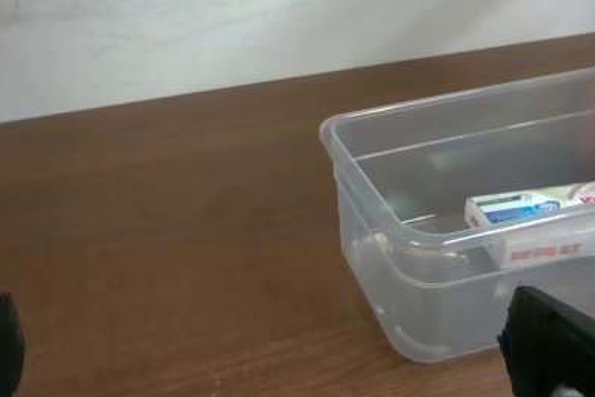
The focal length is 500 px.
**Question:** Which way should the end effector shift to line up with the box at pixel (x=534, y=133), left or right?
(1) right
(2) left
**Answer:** 1

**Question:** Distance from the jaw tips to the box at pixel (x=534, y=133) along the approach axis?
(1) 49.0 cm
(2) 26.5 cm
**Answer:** 2

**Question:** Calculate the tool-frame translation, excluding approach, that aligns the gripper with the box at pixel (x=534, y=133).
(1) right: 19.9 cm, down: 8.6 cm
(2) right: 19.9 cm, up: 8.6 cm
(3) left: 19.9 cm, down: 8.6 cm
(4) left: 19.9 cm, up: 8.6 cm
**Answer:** 1

